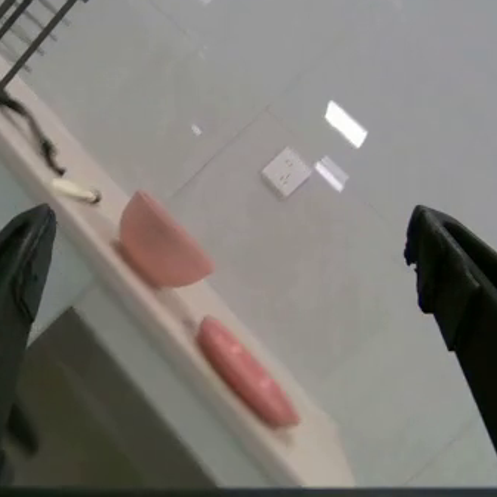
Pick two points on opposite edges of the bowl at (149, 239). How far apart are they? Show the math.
Real size ≈ 11.9 cm
Edge pixels: (124, 212), (191, 282)
Apparent size = sqrt((191 - 124)^2 + (282 - 212)^2) = 97 px
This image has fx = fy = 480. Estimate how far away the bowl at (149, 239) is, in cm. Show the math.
Distance from the camera = focal length * real size / apparent size = 480 * 11.9 / 97 = 58.9 cm
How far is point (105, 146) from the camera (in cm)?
122.1
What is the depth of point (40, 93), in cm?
128.8
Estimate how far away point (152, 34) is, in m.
1.247
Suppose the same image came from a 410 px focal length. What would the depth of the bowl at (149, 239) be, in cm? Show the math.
Distance from the camera = focal length * real size / apparent size = 410 * 11.9 / 97 = 50.3 cm
